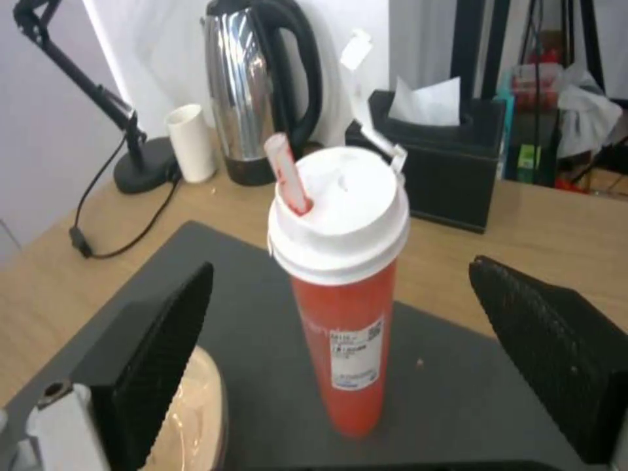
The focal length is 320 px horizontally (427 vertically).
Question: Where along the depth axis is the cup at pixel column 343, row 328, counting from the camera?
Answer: 205 mm

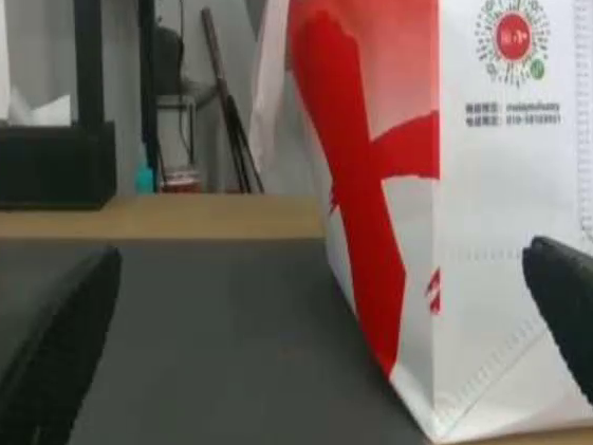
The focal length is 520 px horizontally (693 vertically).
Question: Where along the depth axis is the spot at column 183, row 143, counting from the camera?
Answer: 1926 mm

